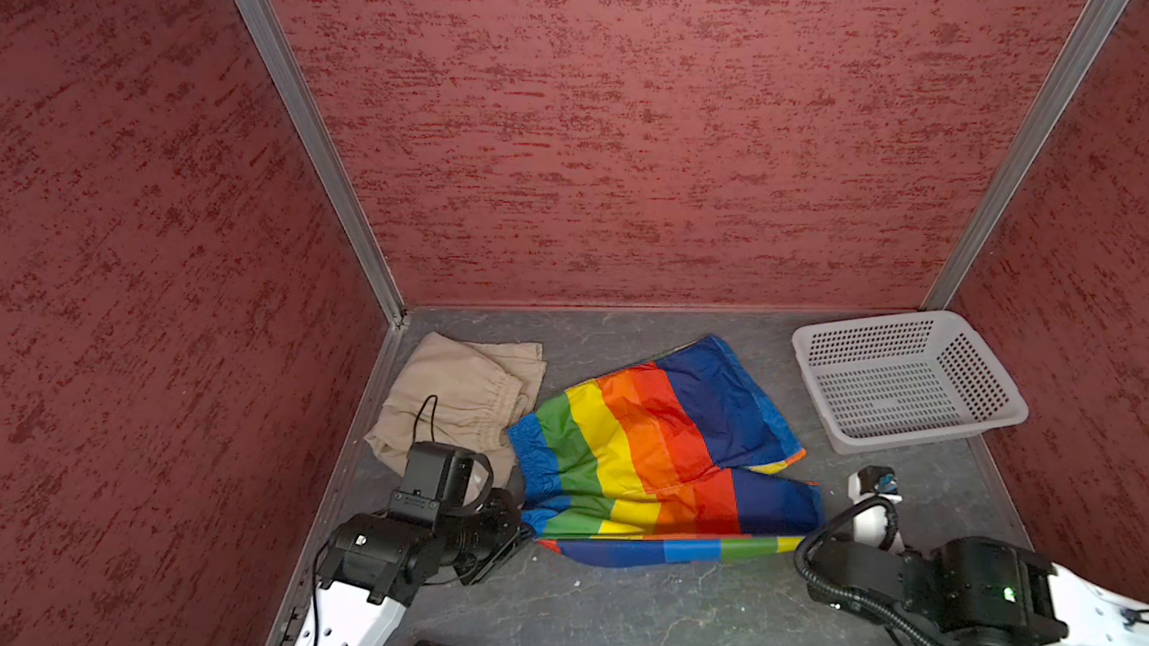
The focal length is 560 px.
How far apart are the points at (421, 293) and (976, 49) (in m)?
1.122
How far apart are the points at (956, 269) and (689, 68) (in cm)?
70.2
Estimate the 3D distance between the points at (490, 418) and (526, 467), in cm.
12.3
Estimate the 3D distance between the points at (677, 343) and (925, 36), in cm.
66.2
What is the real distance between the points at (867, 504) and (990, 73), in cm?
75.9
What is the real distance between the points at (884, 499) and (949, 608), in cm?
12.2
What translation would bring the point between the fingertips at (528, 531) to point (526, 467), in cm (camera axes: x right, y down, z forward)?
-4.7, -4.5, 21.6
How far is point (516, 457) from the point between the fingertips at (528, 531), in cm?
25.0
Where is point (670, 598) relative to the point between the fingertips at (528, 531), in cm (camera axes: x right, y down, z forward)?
19.5, 13.6, 11.3
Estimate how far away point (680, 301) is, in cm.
125.9
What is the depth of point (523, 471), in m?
0.951
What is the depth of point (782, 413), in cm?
106.2
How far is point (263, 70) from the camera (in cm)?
84.7
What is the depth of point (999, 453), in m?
1.051
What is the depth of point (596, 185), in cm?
102.3
